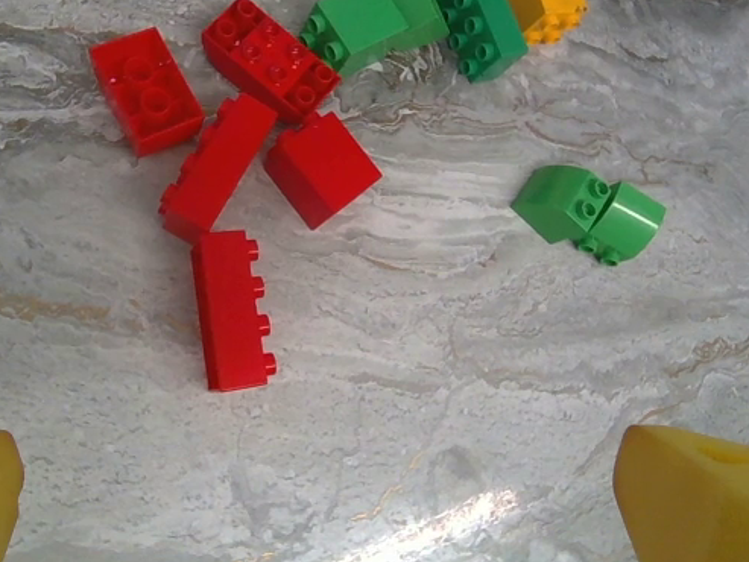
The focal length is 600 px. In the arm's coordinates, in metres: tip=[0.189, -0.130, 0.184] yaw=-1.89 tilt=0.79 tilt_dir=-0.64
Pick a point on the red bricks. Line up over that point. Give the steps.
Red bricks: pixel (234, 310)
Spot straight below the gripper: (191, 435)
Offset right in the picture ≈ 0.011 m
Offset up in the picture ≈ 0.049 m
Picture right, in the arm's axes = (cos(yaw), sin(yaw)) = (cos(-1.89), sin(-1.89)) = (-0.314, -0.949)
Picture up, in the arm's axes = (-sin(yaw), cos(yaw)) = (0.949, -0.314)
Move = offset right × picture right + offset up × picture up = 0.011 × (-0.314, -0.949) + 0.049 × (0.949, -0.314) = (0.043, -0.026) m
Target = tip + move = (0.189, -0.130) + (0.043, -0.026) = (0.232, -0.156) m
Distance to move = √(0.043² + (-0.026)²) = 0.050 m
Lined up already (within 0.02 m)? 0.050 ≥ 0.02, so no
